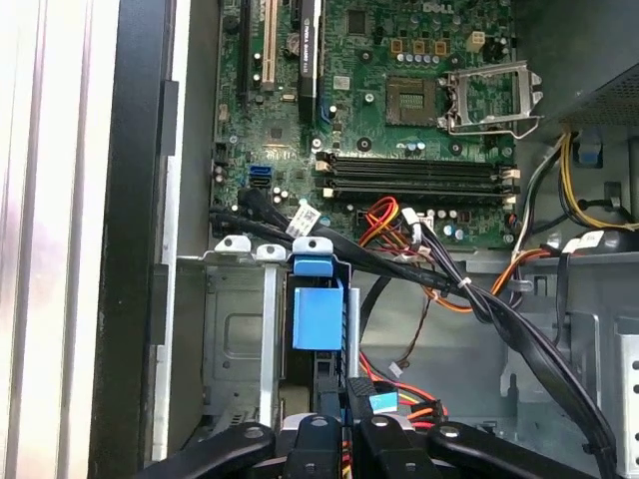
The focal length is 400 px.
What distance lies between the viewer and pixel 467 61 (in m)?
0.330

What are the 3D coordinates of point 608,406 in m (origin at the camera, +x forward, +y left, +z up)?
(0.214, -0.160, -0.089)

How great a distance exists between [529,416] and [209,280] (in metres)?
0.270

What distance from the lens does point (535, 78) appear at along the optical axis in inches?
11.87

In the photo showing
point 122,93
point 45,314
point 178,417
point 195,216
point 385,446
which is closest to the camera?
point 385,446

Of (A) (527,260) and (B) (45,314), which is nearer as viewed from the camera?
(A) (527,260)

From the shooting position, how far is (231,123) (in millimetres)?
317

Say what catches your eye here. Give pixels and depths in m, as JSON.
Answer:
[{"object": "blue carrier handle", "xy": [318, 317], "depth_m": 0.169}]

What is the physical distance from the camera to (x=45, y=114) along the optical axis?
331 millimetres

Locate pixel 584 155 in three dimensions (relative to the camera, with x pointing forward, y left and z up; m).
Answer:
(0.337, -0.230, 0.076)

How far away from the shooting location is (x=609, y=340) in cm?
21.9

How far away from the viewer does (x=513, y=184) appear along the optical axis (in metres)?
0.315

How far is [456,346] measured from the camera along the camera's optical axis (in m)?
0.329

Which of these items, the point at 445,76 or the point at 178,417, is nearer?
the point at 178,417

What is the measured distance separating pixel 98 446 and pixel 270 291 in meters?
0.086

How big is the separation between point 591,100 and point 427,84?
118mm

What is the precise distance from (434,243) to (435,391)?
0.135 metres

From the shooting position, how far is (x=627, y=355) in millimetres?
170
